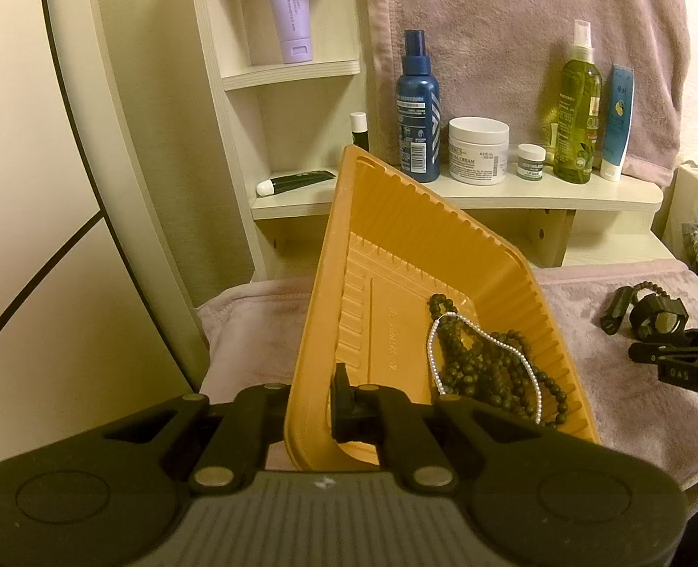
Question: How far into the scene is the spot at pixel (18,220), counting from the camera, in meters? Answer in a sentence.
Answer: The estimated depth of the spot at pixel (18,220) from the camera is 0.256 meters.

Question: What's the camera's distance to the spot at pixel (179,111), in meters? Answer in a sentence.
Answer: The camera sees the spot at pixel (179,111) at a depth of 0.367 meters.

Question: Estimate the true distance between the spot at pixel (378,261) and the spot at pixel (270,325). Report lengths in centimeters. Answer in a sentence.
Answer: A straight line from the spot at pixel (378,261) to the spot at pixel (270,325) would be 12.0 centimeters long.

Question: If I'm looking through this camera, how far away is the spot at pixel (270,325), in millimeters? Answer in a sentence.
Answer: Relative to the camera, the spot at pixel (270,325) sits at a depth of 347 millimeters.

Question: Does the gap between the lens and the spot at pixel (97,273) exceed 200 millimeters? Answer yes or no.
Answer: yes

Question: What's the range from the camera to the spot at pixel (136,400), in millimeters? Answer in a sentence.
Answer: The spot at pixel (136,400) sits 455 millimeters from the camera.

